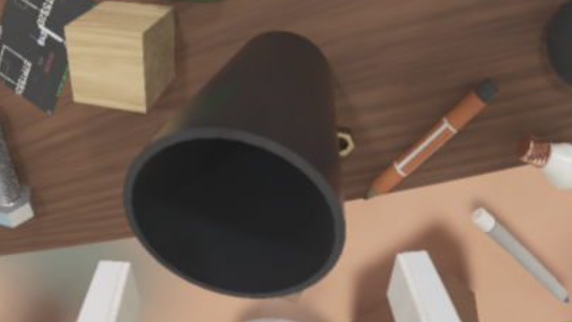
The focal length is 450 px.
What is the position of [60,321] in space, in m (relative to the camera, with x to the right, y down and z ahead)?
(-0.232, 0.167, 0.408)

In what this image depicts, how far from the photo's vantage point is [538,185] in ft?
0.76

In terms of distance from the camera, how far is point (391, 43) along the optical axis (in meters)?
0.20

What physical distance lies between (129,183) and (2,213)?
0.677ft

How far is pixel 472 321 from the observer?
0.860ft

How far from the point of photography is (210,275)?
156 millimetres

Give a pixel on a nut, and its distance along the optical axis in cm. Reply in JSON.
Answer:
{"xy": [348, 138], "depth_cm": 22.5}

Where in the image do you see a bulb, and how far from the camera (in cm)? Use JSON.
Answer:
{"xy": [552, 161], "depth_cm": 19.9}

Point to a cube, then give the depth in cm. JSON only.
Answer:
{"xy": [122, 55], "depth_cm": 17.9}

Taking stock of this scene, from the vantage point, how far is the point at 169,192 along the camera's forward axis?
0.522 ft

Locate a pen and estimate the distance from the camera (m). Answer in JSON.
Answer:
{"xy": [434, 138], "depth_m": 0.215}

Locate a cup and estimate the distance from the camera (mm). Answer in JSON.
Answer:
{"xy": [243, 189], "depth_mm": 189}

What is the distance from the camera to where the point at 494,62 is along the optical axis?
0.20 m

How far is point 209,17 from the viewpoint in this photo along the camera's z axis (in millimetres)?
204

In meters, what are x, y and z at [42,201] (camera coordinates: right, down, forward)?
(-0.180, 0.029, 0.300)

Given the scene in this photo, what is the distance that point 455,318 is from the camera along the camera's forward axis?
107 mm
